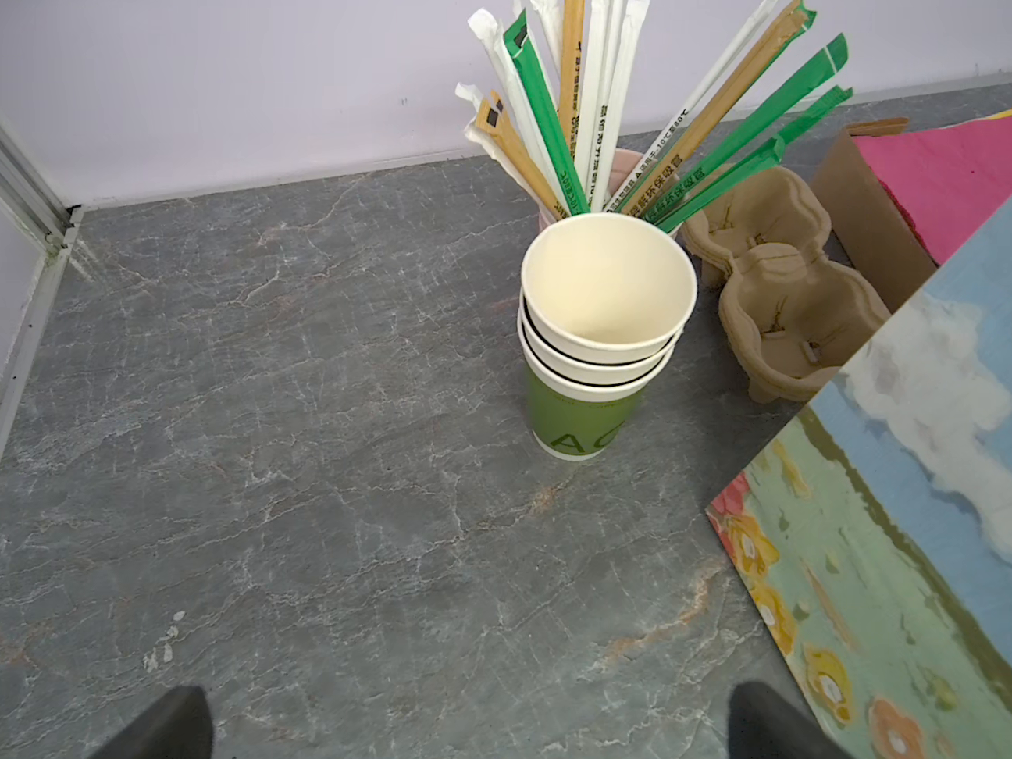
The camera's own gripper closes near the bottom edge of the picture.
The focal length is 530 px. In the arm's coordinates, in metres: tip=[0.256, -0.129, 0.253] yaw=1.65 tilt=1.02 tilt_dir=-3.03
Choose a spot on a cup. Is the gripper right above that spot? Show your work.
Cup: at (580, 415)
Going straight down, the gripper lands at: (473, 756)
Error right in the image ≈ 0.068 m
Error up in the image ≈ 0.159 m
Image right, in the arm's axes = (cos(yaw), sin(yaw)) = (cos(1.65), sin(1.65)) = (-0.079, 0.997)
Image up, in the arm's axes = (-sin(yaw), cos(yaw)) = (-0.997, -0.079)
Move = error right × image right + error up × image up = 0.068 × (-0.079, 0.997) + 0.159 × (-0.997, -0.079) = (-0.164, 0.055) m
New position = tip + move = (0.256, -0.129) + (-0.164, 0.055) = (0.092, -0.074) m
Distance to move = √((-0.164)² + 0.055²) = 0.173 m
Lined up (within 0.02 m)? 0.173 ≥ 0.02, so no
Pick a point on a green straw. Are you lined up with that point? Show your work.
Green straw: at (522, 50)
Going straight down, the gripper lands at: (473, 756)
Error right in the image ≈ 0.031 m
Error up in the image ≈ 0.249 m
Image right, in the arm's axes = (cos(yaw), sin(yaw)) = (cos(1.65), sin(1.65)) = (-0.079, 0.997)
Image up, in the arm's axes = (-sin(yaw), cos(yaw)) = (-0.997, -0.079)
Move = error right × image right + error up × image up = 0.031 × (-0.079, 0.997) + 0.249 × (-0.997, -0.079) = (-0.251, 0.011) m
New position = tip + move = (0.256, -0.129) + (-0.251, 0.011) = (0.005, -0.118) m
Distance to move = √((-0.251)² + 0.011²) = 0.251 m
Lined up (within 0.02 m)? 0.251 ≥ 0.02, so no
